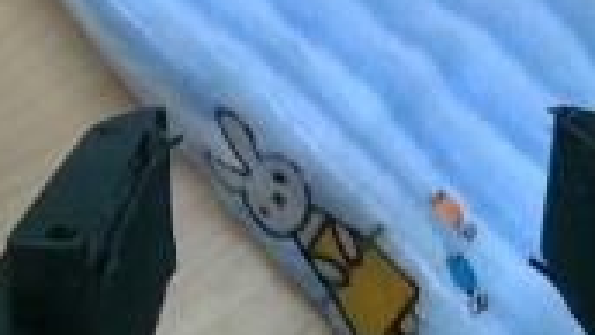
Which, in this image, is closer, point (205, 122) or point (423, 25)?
point (205, 122)

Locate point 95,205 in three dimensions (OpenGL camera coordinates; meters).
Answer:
(-0.021, -0.004, -0.077)

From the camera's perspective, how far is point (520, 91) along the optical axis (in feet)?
0.58

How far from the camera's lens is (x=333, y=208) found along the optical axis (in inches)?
5.93

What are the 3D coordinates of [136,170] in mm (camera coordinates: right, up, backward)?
(-19, 0, -88)

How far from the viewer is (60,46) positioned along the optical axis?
185 mm

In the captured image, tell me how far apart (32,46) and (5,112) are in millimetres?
20

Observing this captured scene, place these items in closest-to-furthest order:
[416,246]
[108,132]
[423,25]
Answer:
1. [108,132]
2. [416,246]
3. [423,25]

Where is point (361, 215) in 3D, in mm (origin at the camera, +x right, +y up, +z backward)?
(12, -9, -149)

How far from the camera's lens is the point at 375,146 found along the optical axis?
161mm

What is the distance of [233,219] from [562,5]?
9.9cm

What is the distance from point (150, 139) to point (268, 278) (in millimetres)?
75

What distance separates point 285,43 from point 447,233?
5.6 centimetres

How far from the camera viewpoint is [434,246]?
0.15 metres

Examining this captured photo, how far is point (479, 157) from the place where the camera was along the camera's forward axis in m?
0.17

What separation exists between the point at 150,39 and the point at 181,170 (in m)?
0.03

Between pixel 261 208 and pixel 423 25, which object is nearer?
pixel 261 208

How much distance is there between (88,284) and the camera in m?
0.07

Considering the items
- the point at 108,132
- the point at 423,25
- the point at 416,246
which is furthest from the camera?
the point at 423,25

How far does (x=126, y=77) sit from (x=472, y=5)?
0.09 metres

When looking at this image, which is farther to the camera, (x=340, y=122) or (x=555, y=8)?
(x=555, y=8)

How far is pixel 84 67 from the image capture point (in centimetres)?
18.3

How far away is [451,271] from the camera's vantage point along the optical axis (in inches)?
5.94
